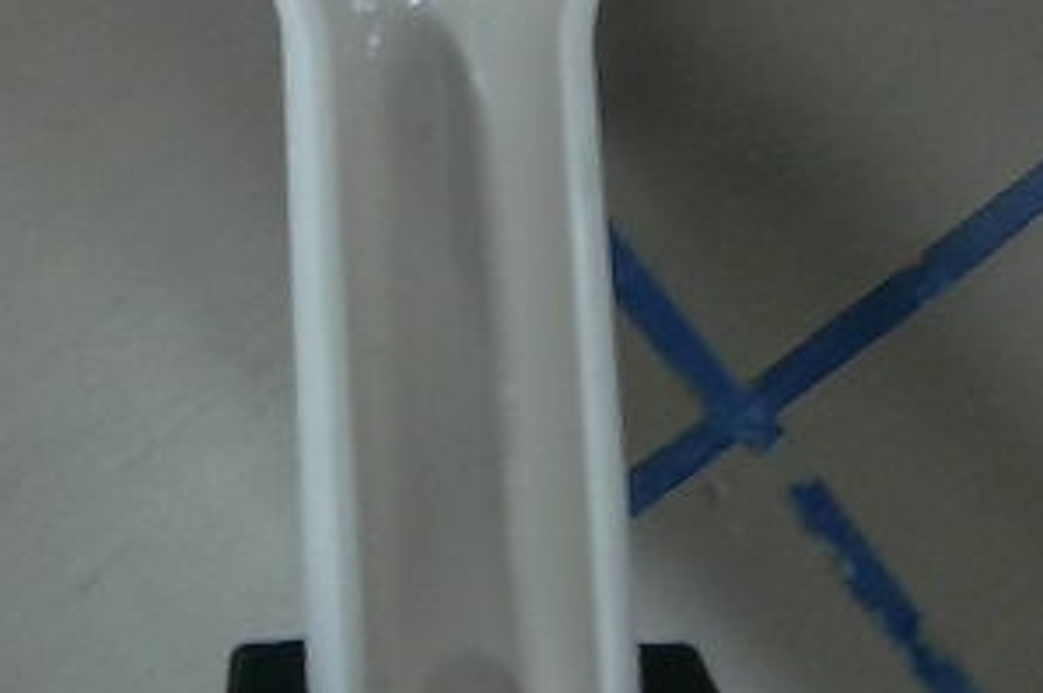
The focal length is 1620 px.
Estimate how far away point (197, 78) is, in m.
0.379
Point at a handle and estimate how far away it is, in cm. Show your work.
Position in the image: (474, 680)
Endpoints: (303, 460), (618, 447)
Size in the image = √((618 - 303)² + (460 - 447)²) = 315 px
Physical size ≈ 3.0 cm
Distance = focal length × physical size / size in the image = 1620 × 3.0 / 315 = 15.4 cm
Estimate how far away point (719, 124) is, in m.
0.376
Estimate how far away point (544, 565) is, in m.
0.153
